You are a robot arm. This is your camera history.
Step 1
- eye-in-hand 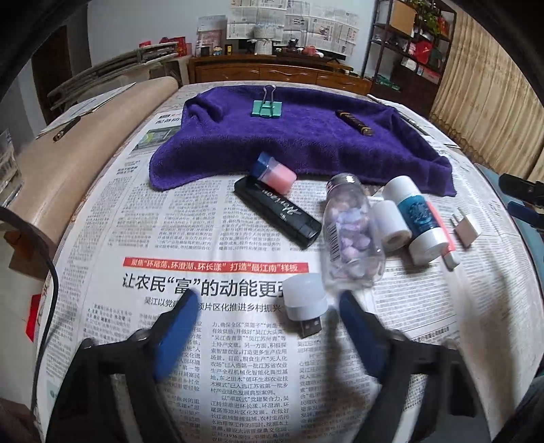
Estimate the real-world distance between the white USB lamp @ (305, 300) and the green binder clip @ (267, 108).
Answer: 0.273m
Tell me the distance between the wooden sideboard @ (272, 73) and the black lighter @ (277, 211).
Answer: 2.067m
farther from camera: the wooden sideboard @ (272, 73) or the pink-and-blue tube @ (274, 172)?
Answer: the wooden sideboard
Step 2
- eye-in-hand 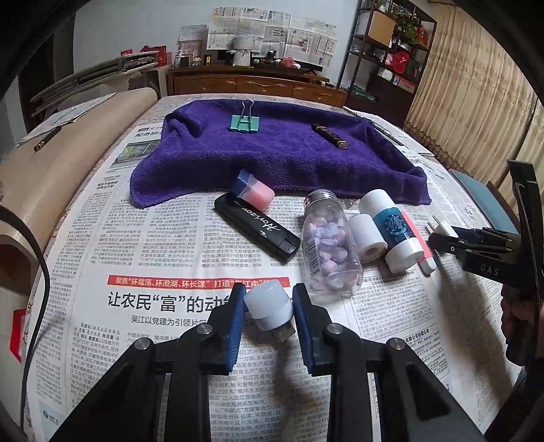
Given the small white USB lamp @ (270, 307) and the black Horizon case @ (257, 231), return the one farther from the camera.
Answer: the black Horizon case
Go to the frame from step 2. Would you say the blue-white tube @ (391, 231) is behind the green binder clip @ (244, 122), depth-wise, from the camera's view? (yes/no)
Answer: no
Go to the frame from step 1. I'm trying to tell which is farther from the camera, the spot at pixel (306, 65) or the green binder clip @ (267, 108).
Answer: the spot at pixel (306, 65)
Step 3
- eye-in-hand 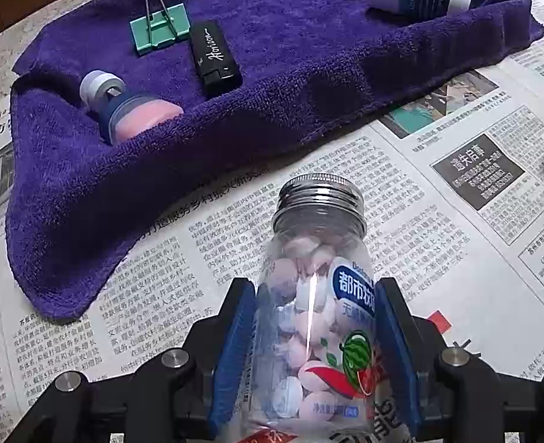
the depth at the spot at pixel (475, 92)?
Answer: 0.180m
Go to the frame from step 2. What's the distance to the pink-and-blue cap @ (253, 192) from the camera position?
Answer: 0.162m
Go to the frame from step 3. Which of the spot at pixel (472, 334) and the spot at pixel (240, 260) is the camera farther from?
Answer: the spot at pixel (240, 260)
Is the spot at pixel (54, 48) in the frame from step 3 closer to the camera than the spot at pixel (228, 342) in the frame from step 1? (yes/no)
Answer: no
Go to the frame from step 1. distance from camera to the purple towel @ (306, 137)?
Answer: 0.172m
